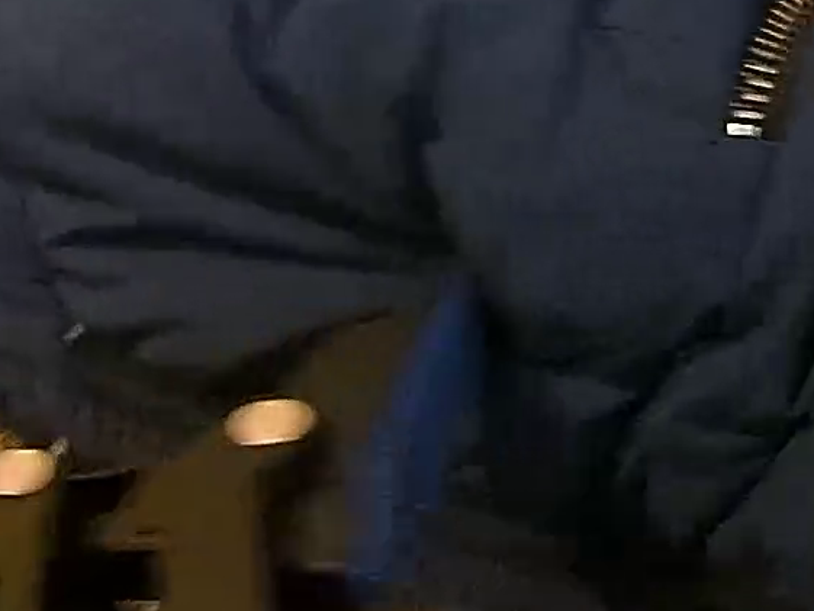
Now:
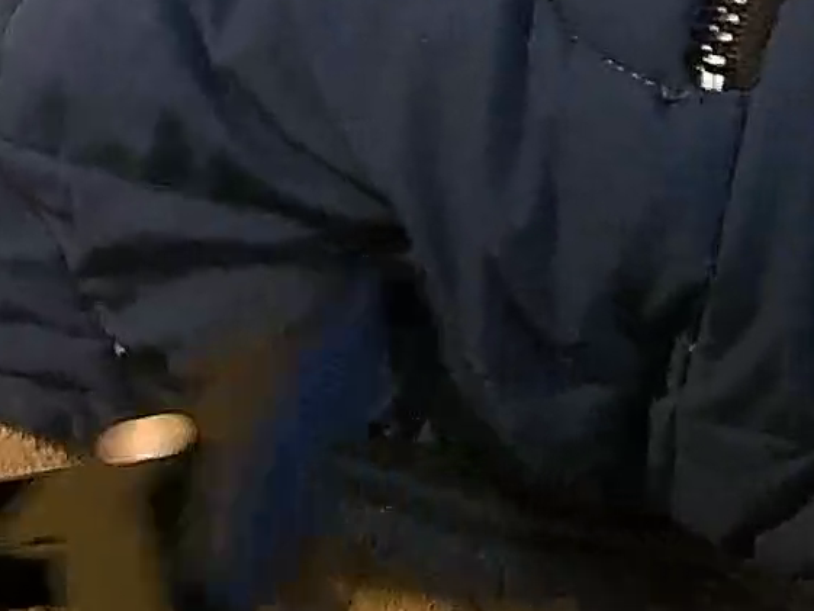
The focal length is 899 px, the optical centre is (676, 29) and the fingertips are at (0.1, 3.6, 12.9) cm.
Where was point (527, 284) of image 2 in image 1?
[570, 299]
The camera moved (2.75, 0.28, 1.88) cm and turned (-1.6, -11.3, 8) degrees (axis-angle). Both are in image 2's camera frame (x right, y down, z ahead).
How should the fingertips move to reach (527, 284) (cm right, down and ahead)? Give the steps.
In image 1: (570, 299)
Lens distortion: small
Without the rotation = (570, 299) rotated by (1.6, 11.3, -8) degrees = (784, 272)
Shift in x = 784 - 527 = 257 px
Pixels from centre = 784 - 676 = 108 px
Depth = (focal length * move right - pixels from centre * move ahead) / shift = (899 * 2.75 - 108 * 1.88) / 257 = (2472.25 - 203.04) / 257 = 2269.21 / 257 = 8.8 cm
Right of the camera = (x - centre x) * depth / focal length = (527 - 676) * 8.8 / 899 = -1.5 cm
Down from the camera = (y - centre y) * depth / focal length = (284 - 29) * 8.8 / 899 = 2.5 cm
Offset = (right, down, depth) - fingertips = (-1.5, 2.5, 8.8) - (0.1, 3.6, 12.9) = (-1.6, -1.1, -4.1) cm
Between the fingers? no
